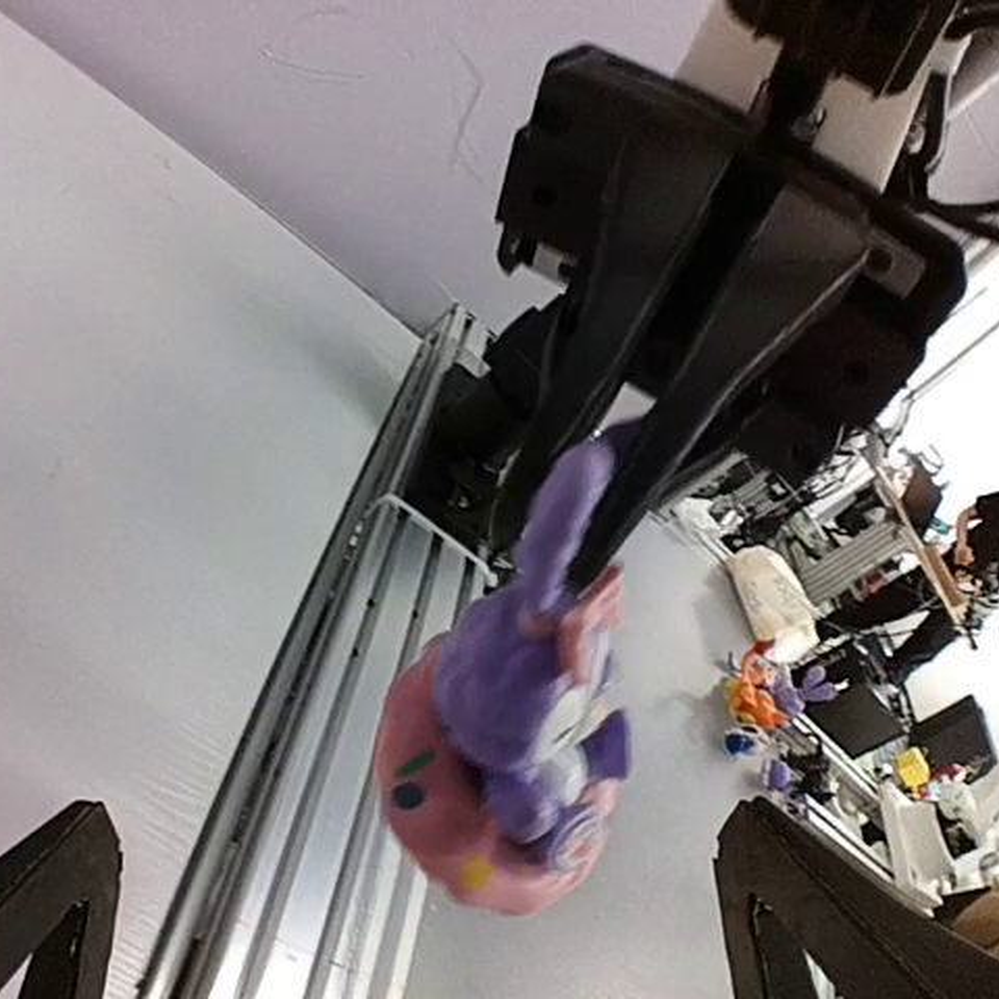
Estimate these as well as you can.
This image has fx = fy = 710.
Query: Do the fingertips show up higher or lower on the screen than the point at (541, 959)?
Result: higher
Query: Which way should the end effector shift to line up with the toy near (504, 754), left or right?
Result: right
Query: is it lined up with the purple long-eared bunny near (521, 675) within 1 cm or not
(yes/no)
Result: no
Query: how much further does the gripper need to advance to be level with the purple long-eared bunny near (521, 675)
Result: 21 mm
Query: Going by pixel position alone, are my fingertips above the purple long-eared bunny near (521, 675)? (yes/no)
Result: no
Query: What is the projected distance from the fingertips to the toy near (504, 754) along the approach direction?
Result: 17 mm
